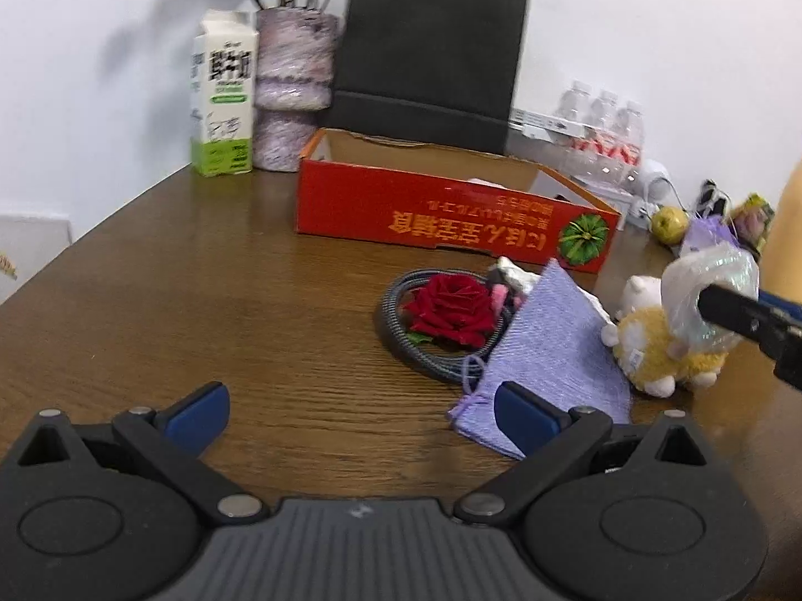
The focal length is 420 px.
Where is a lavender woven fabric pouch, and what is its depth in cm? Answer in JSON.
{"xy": [551, 349], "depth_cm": 22.1}
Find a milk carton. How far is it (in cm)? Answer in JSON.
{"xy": [224, 59], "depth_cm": 46.2}
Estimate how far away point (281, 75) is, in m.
0.503
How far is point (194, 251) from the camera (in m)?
0.329
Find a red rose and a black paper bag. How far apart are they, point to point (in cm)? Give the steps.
Red rose: at (452, 307), depth ~ 24.1 cm
Black paper bag: at (427, 56), depth ~ 50.9 cm
Offset across the image ~ 33.0 cm
Depth offset = 50.9 - 24.1 = 26.8 cm
Distance = sqrt(offset across the image**2 + depth offset**2) = sqrt(33.0**2 + 26.8**2) = 42.5 cm
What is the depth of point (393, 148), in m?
0.557
